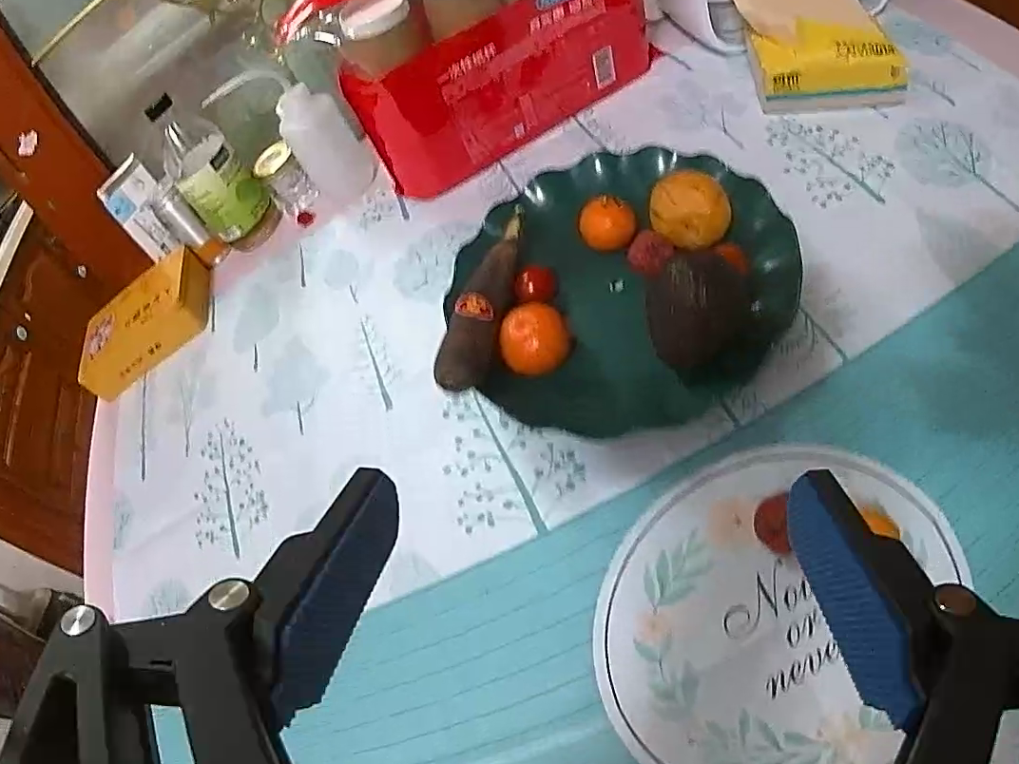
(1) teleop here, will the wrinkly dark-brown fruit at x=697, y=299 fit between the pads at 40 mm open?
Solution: No.
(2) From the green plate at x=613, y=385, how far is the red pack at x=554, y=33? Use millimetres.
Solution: Approximately 302 mm.
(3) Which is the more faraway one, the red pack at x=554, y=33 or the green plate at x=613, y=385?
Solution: The red pack.
